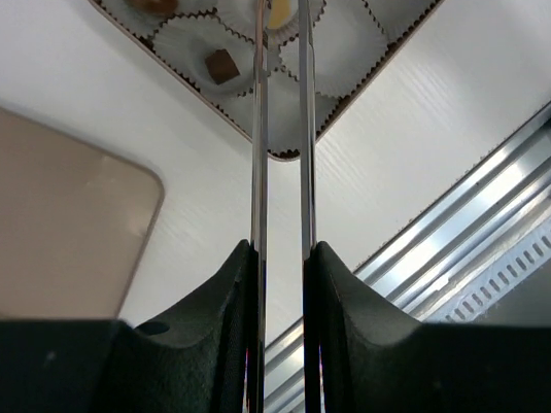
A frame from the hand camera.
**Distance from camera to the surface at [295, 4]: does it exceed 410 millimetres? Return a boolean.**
false

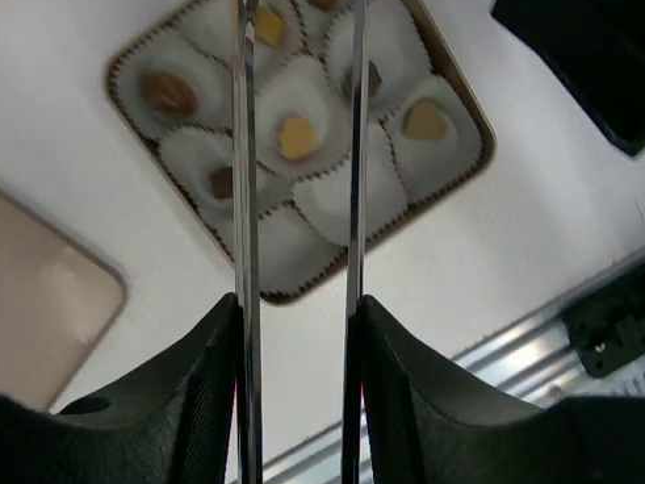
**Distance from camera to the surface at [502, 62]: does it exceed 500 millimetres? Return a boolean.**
false

